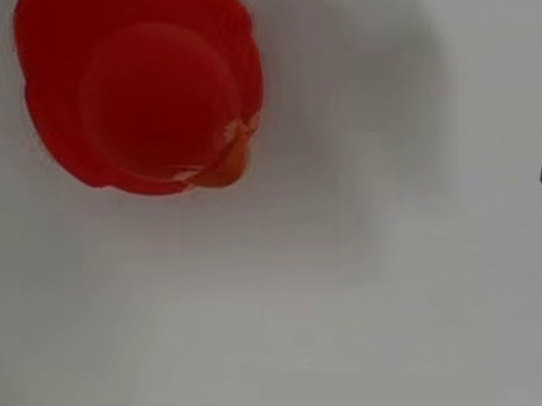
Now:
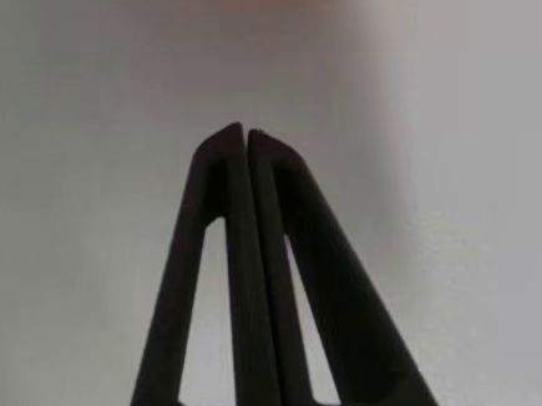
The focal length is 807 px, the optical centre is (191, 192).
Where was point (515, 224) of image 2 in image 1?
[412, 183]
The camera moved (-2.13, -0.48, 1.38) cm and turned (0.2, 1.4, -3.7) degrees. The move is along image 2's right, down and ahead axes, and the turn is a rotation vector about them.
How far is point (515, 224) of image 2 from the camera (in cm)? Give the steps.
Match in image 1: (412, 183)
Lens distortion: small
Without the rotation = (412, 183) rotated by (-0.2, -1.4, 3.7) degrees = (391, 199)
Disparity in x = 391 - 515 = -124 px
Pixels from centre = 391 - 191 = 200 px
Depth = (focal length * move right - pixels from centre * move ahead) / disparity = (807 * (-2.13) - 200 * 1.38) / (-124) = (-1718.91 - 276) / (-124) = -1994.91 / (-124) = 16.1 cm
